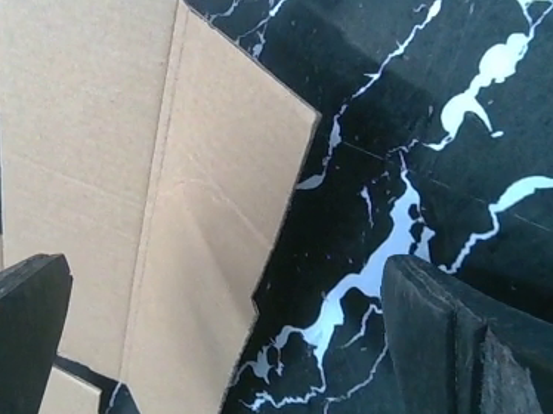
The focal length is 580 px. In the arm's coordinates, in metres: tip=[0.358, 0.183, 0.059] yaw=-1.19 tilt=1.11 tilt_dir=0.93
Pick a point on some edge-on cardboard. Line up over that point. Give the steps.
Edge-on cardboard: pixel (151, 147)
Where the gripper would land: (252, 262)
Gap right in the image ≈ -0.047 m
Gap up in the image ≈ 0.034 m
Image right, in the arm's axes = (cos(yaw), sin(yaw)) = (cos(-1.19), sin(-1.19)) = (0.372, -0.928)
Image up, in the arm's axes = (-sin(yaw), cos(yaw)) = (0.928, 0.372)
Move = gap right × image right + gap up × image up = -0.047 × (0.372, -0.928) + 0.034 × (0.928, 0.372) = (0.014, 0.056) m
Goal = tip + move = (0.358, 0.183) + (0.014, 0.056) = (0.372, 0.239) m
Length of the move = √(0.014² + 0.056²) = 0.058 m
Lined up before the move (within 0.02 m)? 0.058 ≥ 0.02, so no
